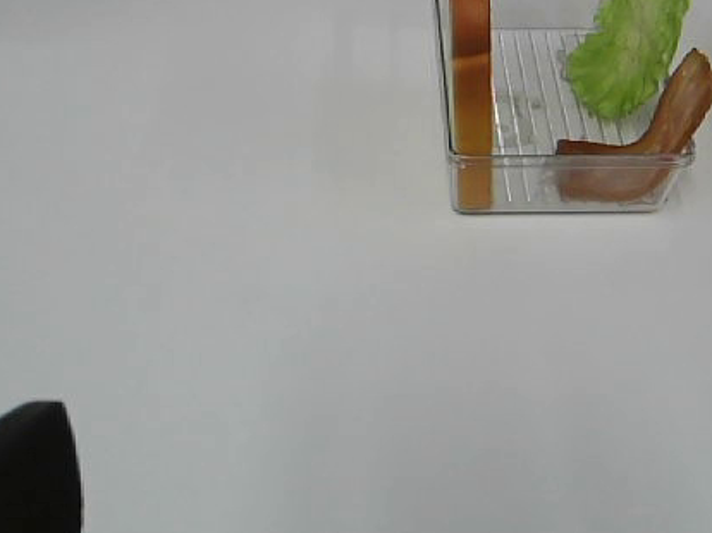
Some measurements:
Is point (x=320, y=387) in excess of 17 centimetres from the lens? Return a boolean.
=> True
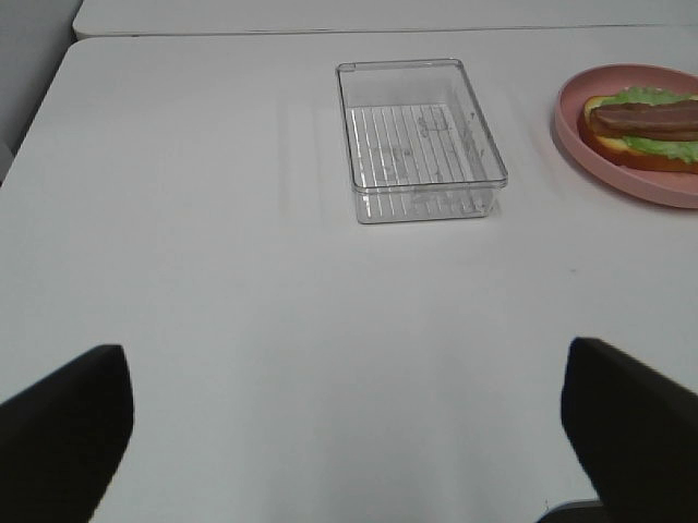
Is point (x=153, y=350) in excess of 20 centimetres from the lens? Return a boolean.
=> True
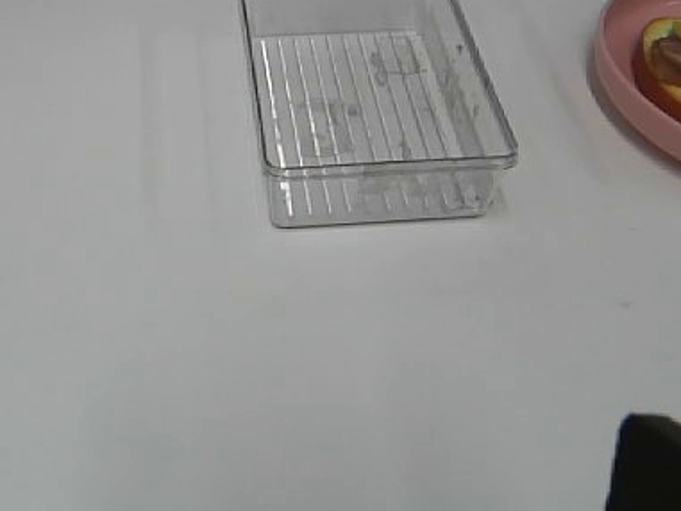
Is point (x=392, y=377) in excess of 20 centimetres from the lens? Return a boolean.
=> True
